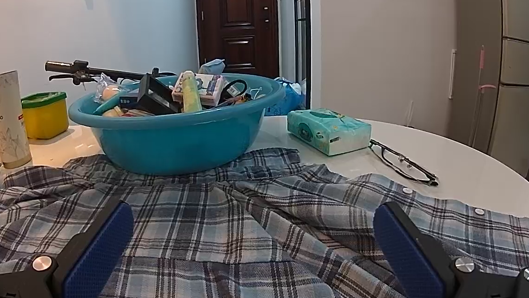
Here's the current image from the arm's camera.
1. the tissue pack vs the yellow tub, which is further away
The yellow tub is more distant.
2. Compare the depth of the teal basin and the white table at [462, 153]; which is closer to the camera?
The teal basin, I think.
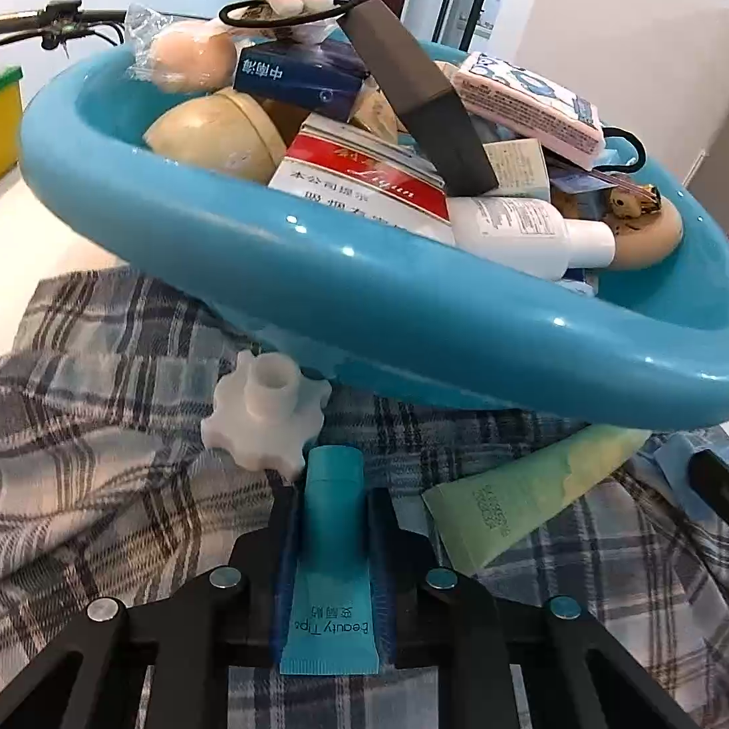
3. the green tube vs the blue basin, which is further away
The green tube is more distant.
